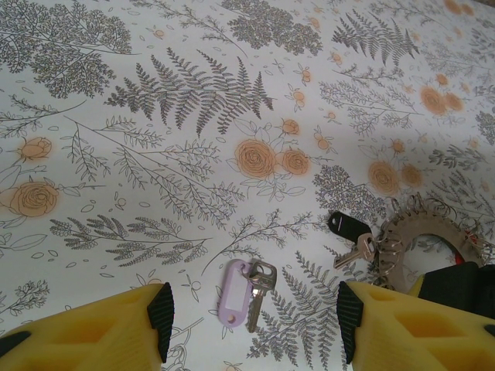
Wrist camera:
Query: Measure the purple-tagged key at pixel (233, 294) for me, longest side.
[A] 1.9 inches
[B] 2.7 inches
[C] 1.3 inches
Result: A
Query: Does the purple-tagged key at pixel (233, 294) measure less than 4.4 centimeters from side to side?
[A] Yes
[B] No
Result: A
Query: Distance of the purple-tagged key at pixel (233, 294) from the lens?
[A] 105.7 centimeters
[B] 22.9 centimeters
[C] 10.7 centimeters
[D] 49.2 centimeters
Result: B
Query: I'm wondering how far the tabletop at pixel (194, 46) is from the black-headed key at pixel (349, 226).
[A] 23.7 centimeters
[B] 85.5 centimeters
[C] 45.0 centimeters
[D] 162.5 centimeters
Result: A
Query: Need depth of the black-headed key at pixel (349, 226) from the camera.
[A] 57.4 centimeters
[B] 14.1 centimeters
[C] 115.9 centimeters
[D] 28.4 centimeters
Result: D
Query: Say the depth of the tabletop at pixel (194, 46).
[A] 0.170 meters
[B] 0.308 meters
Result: B
